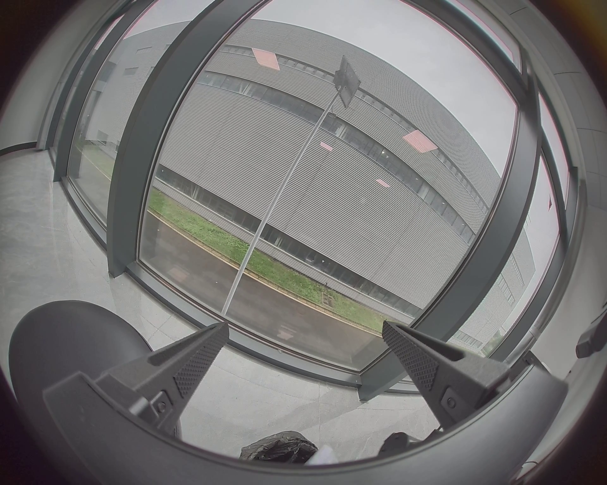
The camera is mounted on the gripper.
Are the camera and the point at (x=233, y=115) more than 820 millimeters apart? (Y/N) N
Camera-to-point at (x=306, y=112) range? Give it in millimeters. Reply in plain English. The point at (x=306, y=112) sits about 447 millimeters away.
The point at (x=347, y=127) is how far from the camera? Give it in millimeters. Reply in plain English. I'd say 452 millimeters.
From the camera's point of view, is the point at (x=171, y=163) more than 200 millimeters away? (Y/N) Y
